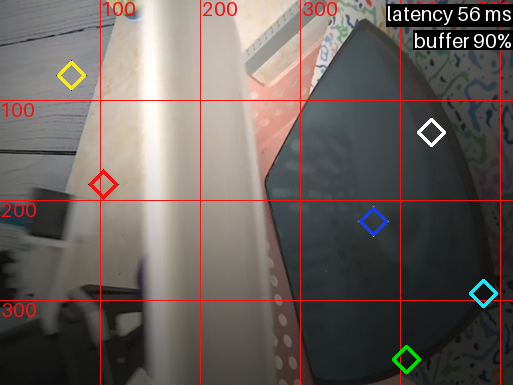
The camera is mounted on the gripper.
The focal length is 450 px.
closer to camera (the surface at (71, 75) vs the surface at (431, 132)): surface at (431, 132)
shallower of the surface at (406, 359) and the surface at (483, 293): surface at (483, 293)
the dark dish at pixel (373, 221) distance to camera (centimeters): 27.2
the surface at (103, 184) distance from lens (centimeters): 62.3
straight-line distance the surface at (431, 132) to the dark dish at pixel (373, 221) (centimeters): 6.4
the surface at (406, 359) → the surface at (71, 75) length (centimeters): 68.0
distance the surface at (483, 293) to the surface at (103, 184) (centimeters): 52.5
